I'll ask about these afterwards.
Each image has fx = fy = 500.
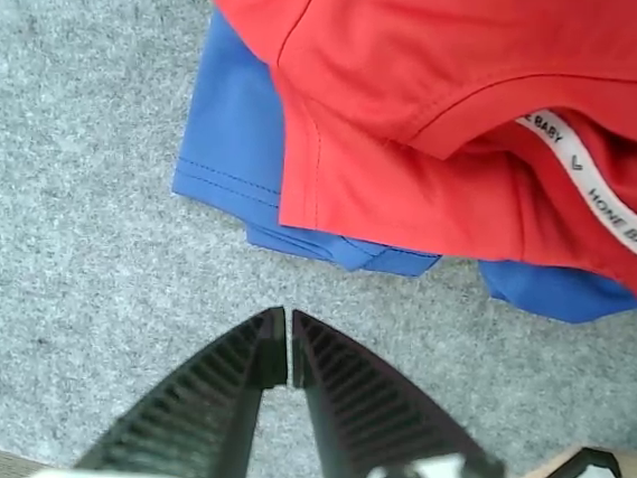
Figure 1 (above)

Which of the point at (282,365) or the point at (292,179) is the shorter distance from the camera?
Of the point at (282,365) and the point at (292,179), the shallower in depth is the point at (282,365).
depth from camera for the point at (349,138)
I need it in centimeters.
From where the picture was taken, the point at (349,138) is about 19.4 centimetres away.
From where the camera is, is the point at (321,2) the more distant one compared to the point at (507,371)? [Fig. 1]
no
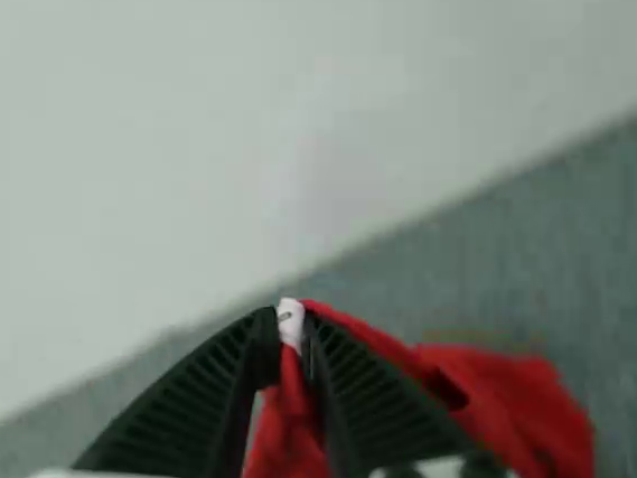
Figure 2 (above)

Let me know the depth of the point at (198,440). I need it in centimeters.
The camera sees the point at (198,440) at a depth of 8.7 centimetres.
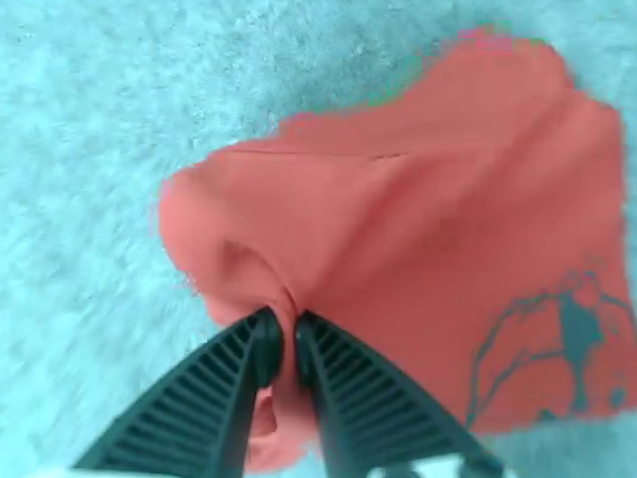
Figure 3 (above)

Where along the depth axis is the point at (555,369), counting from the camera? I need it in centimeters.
The range from the camera to the point at (555,369) is 20.9 centimetres.
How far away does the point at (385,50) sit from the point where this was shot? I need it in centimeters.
Relative to the camera, the point at (385,50) sits at a depth of 24.7 centimetres.
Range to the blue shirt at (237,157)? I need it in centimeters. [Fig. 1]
In camera coordinates, the blue shirt at (237,157) has a depth of 22.1 centimetres.
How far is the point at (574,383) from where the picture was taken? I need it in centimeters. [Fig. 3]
In camera coordinates, the point at (574,383) has a depth of 21.1 centimetres.
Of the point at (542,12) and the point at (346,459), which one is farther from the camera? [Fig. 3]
Looking at the point at (346,459) and the point at (542,12), the one further back is the point at (542,12).
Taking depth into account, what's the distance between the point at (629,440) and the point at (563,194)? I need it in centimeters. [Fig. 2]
Going straight from the point at (629,440) to the point at (563,194) covers 28.7 centimetres.
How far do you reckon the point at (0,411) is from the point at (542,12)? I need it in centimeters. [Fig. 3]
Measured point to point, the point at (0,411) and the point at (542,12) are 35.2 centimetres apart.
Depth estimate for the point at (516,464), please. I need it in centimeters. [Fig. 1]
From the lens, the point at (516,464) is about 24.5 centimetres away.
